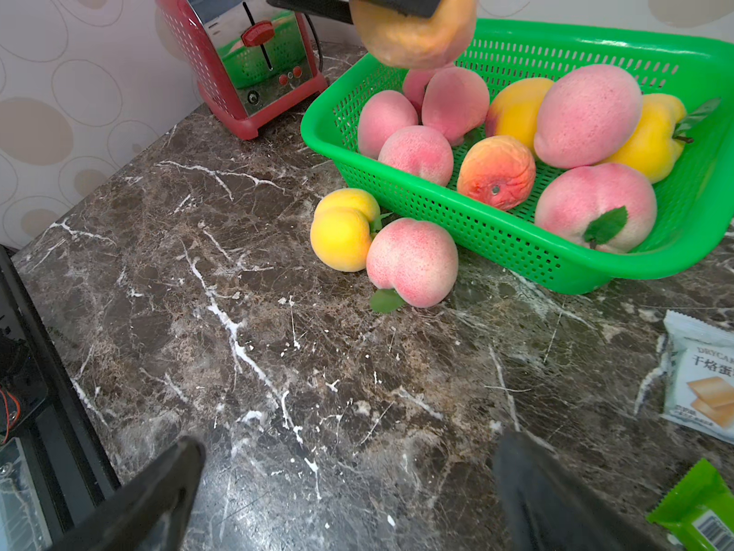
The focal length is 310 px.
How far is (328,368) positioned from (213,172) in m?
0.390

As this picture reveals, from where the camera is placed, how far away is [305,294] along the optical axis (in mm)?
352

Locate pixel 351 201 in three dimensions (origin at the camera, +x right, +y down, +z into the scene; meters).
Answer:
(-0.017, -0.070, 0.309)

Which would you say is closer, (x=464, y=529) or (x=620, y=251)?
(x=464, y=529)

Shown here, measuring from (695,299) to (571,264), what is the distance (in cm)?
13.2

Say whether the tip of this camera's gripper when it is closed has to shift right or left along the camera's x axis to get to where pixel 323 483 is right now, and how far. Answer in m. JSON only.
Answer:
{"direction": "left", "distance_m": 0.033}

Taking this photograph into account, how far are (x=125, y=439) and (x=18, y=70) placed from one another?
597 mm

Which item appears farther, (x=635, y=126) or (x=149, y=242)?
(x=149, y=242)

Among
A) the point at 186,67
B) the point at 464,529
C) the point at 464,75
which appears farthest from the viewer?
the point at 186,67

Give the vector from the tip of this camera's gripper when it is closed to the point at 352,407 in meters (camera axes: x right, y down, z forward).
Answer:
(-0.009, 0.061, 0.185)

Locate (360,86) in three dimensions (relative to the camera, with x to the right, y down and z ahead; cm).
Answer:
(-0.9, -22.7, 39.6)

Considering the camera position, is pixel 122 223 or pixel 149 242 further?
pixel 122 223

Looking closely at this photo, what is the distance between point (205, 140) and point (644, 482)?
2.333 feet

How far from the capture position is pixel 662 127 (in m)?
0.283

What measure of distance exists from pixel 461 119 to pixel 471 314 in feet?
0.652

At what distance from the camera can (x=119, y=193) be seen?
1.749 ft

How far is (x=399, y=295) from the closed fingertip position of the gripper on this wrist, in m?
0.183

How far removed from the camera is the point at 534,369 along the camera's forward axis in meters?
0.271

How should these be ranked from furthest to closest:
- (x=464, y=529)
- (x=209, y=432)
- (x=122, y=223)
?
(x=122, y=223) > (x=209, y=432) > (x=464, y=529)

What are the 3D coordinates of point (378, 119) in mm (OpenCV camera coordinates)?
(13, -175, 371)

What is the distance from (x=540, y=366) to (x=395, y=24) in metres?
0.260

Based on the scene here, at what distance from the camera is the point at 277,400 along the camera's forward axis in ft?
0.969

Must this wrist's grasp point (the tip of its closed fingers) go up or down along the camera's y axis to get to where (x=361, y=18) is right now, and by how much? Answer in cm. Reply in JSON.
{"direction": "up", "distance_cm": 18.9}

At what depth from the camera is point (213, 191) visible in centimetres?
48.2

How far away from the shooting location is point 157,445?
11.61 inches

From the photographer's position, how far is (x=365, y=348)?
0.307 metres

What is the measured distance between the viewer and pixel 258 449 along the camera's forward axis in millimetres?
276
